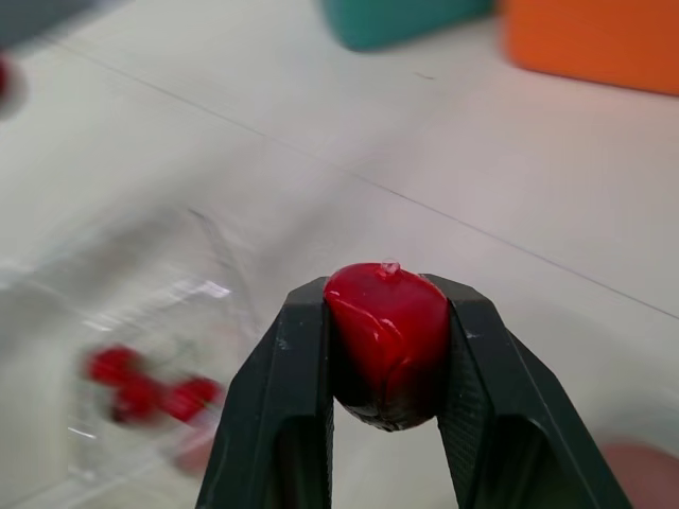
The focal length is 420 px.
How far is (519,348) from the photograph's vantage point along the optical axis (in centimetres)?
6.6

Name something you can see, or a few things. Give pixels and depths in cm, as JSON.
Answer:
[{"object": "single red cherry", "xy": [387, 344], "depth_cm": 6.7}]

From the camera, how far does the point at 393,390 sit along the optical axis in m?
0.069

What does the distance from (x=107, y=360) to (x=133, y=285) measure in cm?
6.7

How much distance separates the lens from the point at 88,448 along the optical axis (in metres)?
0.248

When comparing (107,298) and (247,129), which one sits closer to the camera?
(107,298)

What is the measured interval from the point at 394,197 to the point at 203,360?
0.611 feet

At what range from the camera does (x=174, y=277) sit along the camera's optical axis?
31.5 cm

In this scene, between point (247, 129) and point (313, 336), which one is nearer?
point (313, 336)

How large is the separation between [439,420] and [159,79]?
0.574m

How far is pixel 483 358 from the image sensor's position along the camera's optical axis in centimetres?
6.2

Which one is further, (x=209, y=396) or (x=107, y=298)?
(x=107, y=298)

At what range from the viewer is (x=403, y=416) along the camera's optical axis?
0.237 ft

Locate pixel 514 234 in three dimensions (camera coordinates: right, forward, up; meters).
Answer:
(0.123, 0.291, 0.014)

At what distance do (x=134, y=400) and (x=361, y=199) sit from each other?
8.42 inches

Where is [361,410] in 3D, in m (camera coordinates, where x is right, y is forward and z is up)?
(0.004, 0.075, -0.028)

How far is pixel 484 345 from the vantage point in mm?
65

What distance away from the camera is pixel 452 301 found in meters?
0.075
